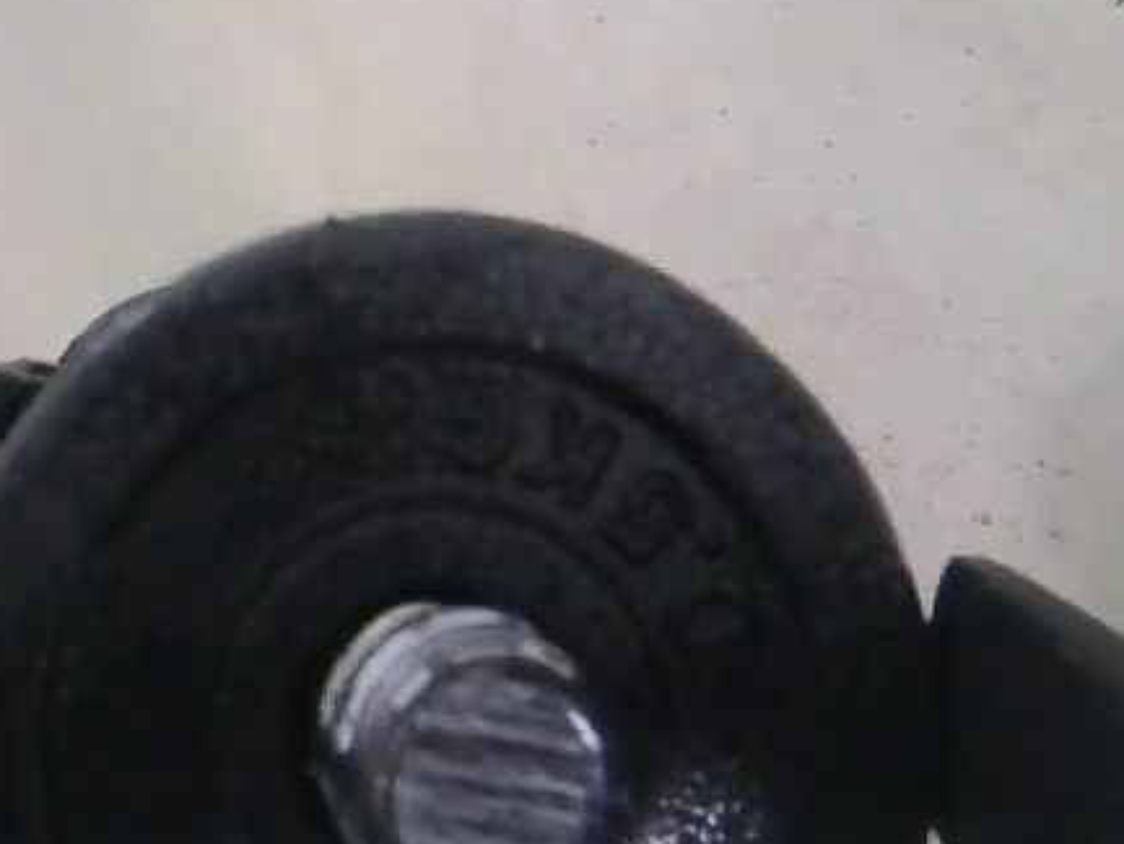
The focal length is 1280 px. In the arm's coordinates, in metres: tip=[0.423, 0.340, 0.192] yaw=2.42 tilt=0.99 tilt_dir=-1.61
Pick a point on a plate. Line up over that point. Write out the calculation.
Plate: pixel (429, 432)
Going straight down, the gripper lands at: (390, 641)
Error right in the image ≈ 0.017 m
Error up in the image ≈ 0.015 m
Image right, in the arm's axes = (cos(yaw), sin(yaw)) = (cos(2.42), sin(2.42)) = (-0.751, 0.661)
Image up, in the arm's axes = (-sin(yaw), cos(yaw)) = (-0.661, -0.751)
Move = error right × image right + error up × image up = 0.017 × (-0.751, 0.661) + 0.015 × (-0.661, -0.751) = (-0.023, 0.000) m
New position = tip + move = (0.423, 0.340) + (-0.023, 0.000) = (0.400, 0.340) m
Distance to move = √((-0.023)² + 0.000²) = 0.023 m
Lined up to begin with (within 0.02 m)? 0.023 ≥ 0.02, so no
